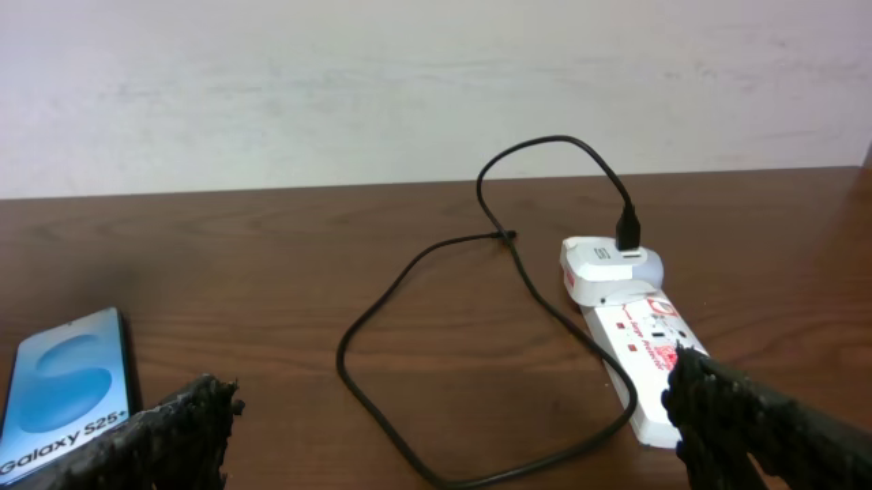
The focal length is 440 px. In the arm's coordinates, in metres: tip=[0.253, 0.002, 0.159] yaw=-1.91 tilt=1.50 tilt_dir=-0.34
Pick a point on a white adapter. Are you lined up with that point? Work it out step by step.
White adapter: pixel (613, 278)
Where the gripper would land if it went straight down: below the image
Error right in the image ≈ 0.130 m
Error up in the image ≈ 0.206 m
Image right, in the arm's axes = (cos(yaw), sin(yaw)) = (cos(-1.91), sin(-1.91)) = (-0.333, -0.943)
Image up, in the arm's axes = (-sin(yaw), cos(yaw)) = (0.943, -0.333)
Move = error right × image right + error up × image up = 0.130 × (-0.333, -0.943) + 0.206 × (0.943, -0.333) = (0.151, -0.191) m
New position = tip + move = (0.253, 0.002) + (0.151, -0.191) = (0.404, -0.189) m
Length of the move = √(0.151² + (-0.191)²) = 0.243 m
Lined up (within 0.02 m)? 0.243 ≥ 0.02, so no
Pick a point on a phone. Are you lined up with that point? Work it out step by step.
Phone: pixel (74, 387)
Where the gripper would land if it went straight down: below the image
Error right in the image ≈ -0.264 m
Error up in the image ≈ 0.159 m
Image right, in the arm's axes = (cos(yaw), sin(yaw)) = (cos(-1.91), sin(-1.91)) = (-0.333, -0.943)
Image up, in the arm's axes = (-sin(yaw), cos(yaw)) = (0.943, -0.333)
Move = error right × image right + error up × image up = -0.264 × (-0.333, -0.943) + 0.159 × (0.943, -0.333) = (0.238, 0.196) m
New position = tip + move = (0.253, 0.002) + (0.238, 0.196) = (0.491, 0.198) m
Length of the move = √(0.238² + 0.196²) = 0.308 m
Lined up (within 0.02 m)? 0.308 ≥ 0.02, so no
